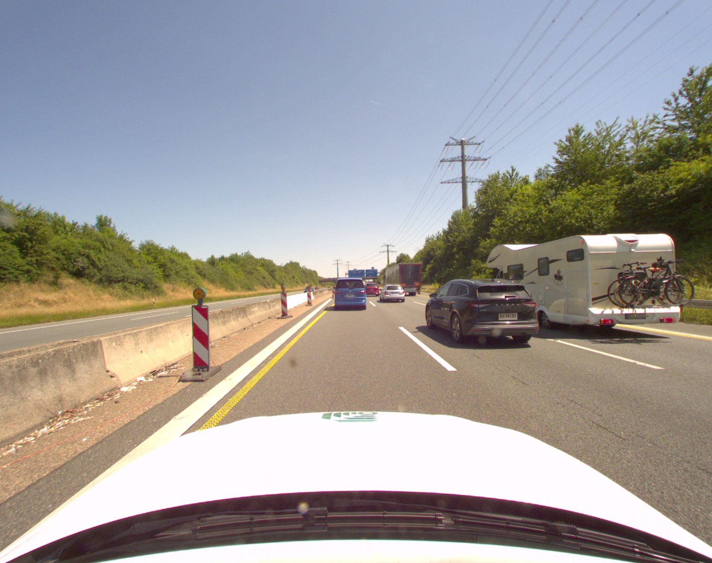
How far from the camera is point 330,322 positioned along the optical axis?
13625 millimetres

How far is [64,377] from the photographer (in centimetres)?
421

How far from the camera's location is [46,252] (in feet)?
102

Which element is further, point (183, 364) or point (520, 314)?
point (520, 314)

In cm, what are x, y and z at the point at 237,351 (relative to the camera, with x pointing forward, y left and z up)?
(770, 269, -156)

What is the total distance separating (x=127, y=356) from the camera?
5.63 m

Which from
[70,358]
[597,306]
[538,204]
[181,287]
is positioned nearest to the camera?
[70,358]

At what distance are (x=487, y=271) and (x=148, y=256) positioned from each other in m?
46.9

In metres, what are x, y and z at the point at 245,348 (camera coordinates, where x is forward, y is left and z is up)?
(8.33, 2.71, -1.62)

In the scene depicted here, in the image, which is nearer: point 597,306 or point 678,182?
point 597,306

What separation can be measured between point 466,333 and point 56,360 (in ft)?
24.8

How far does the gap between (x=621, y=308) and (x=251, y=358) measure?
8992mm

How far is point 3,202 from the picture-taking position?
1166 inches

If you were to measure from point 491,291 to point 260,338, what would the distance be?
624 cm

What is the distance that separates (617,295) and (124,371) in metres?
10.8

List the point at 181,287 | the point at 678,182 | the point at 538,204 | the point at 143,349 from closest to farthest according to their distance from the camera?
the point at 143,349 < the point at 678,182 < the point at 538,204 < the point at 181,287

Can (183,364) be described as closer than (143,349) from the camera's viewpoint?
No

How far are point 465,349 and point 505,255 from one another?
751 cm

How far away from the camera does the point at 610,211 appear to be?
23.4 metres

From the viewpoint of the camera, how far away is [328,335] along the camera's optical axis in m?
10.3

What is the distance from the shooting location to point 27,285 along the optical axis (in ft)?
94.6

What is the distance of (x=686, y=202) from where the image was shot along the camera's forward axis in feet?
69.0

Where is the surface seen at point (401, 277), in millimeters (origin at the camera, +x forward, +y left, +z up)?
(40205, -5137, 396)
